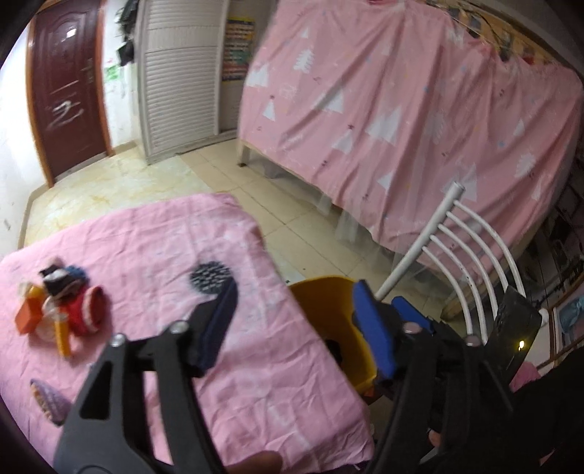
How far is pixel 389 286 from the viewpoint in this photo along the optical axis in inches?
23.38

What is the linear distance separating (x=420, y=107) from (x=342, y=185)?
24.12 inches

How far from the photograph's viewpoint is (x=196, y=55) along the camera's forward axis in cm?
132.5

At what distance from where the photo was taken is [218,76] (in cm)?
161.7

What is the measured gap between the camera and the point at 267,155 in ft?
5.043

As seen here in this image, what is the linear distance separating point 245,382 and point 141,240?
0.234 m

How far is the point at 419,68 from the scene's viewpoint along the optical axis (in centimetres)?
75.9

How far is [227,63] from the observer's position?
162.4cm

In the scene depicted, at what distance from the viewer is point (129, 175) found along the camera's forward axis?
60.81 inches

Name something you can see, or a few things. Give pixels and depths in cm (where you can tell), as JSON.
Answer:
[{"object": "brown door", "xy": [66, 91]}, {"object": "pink cloth", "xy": [164, 255], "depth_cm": 25.9}, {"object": "purplish wrapper", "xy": [47, 401]}, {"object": "pink sheet", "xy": [402, 109], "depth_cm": 91.4}]

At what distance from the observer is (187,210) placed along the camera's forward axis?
0.318 m

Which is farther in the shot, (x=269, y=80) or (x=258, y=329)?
(x=269, y=80)

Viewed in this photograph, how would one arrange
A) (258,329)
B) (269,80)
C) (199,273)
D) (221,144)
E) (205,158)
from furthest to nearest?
(221,144), (205,158), (269,80), (199,273), (258,329)

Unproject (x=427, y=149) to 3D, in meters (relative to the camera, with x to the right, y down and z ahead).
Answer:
(0.648, -0.398, 0.917)

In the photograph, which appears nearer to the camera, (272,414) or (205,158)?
(272,414)

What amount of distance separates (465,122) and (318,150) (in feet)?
2.830

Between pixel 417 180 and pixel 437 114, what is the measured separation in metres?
0.360

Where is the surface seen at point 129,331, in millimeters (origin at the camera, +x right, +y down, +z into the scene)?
(-184, 112, 179)
